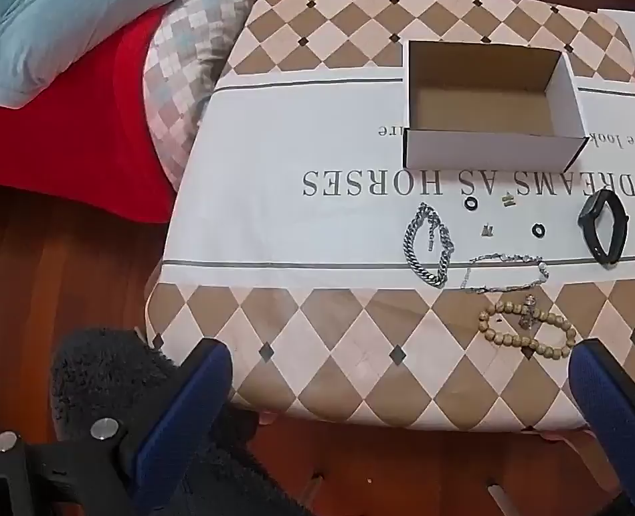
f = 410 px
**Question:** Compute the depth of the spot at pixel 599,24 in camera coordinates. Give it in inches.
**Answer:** About 16.9 in.

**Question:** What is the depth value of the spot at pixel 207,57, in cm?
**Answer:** About 52.8 cm.

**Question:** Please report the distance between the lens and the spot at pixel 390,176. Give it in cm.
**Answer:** About 41.2 cm.

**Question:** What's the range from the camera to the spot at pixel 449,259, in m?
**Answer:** About 0.373 m.

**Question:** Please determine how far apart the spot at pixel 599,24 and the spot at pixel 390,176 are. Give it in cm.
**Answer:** About 42.5 cm.

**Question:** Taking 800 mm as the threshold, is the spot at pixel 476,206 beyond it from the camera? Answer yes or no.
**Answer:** No.

